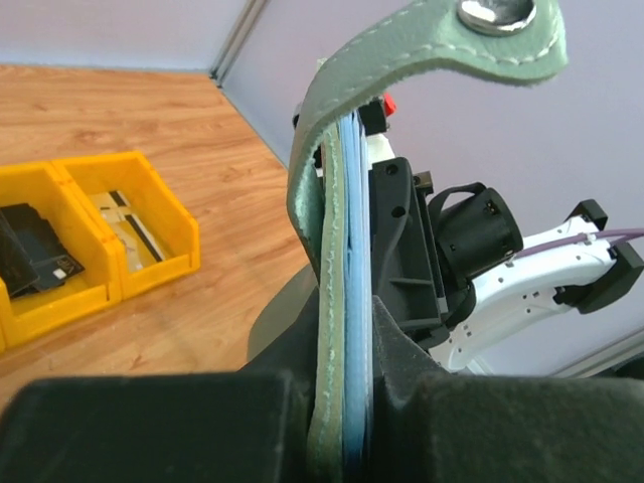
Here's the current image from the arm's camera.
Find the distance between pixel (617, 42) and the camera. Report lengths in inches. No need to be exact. Estimated at 26 in.
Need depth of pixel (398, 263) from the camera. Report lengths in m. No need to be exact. 0.22 m.
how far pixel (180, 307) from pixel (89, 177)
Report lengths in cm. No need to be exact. Somewhere around 21 cm.
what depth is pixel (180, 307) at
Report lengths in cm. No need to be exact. Approximately 60 cm.
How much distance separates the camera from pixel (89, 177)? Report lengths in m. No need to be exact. Its depth is about 0.59 m.
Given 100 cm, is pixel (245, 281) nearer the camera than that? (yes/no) yes
